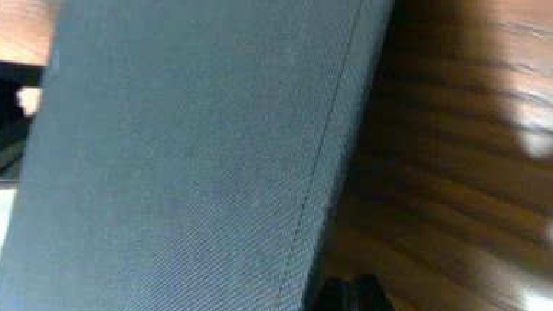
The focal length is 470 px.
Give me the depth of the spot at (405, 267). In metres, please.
around 0.108 m
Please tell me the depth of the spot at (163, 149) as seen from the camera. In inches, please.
around 5.2 in
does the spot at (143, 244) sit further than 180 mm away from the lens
nope
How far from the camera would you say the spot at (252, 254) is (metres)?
around 0.097 m
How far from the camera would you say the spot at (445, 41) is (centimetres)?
around 8.0 cm
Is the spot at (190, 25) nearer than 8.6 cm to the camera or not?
nope
